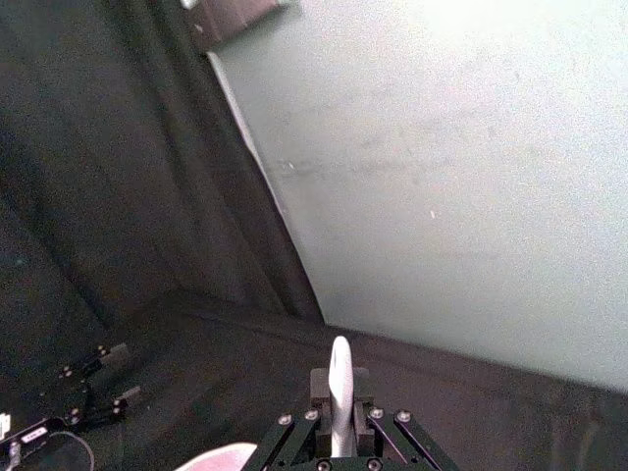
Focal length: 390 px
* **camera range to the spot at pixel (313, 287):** 1109 mm
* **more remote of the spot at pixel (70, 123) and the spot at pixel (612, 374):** the spot at pixel (70, 123)
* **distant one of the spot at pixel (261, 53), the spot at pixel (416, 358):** the spot at pixel (261, 53)
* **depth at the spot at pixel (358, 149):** 781 mm
